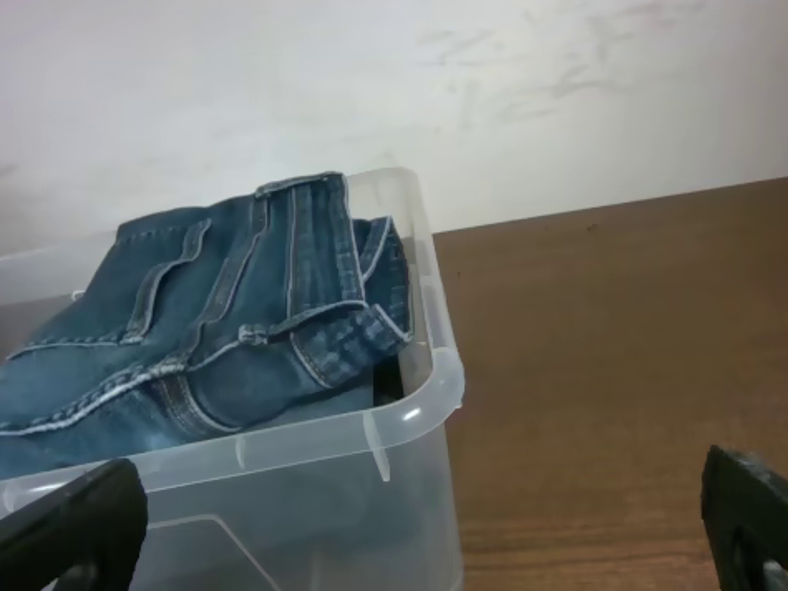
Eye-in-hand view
The axial distance from the jaws to the container at <302, 505> is 92 millimeters.
The denim at <233, 324> lies roughly 179 millimeters from the fingertips.
Measured sideways from the fingers, the position of the container at <302, 505> is 41 millimeters left.
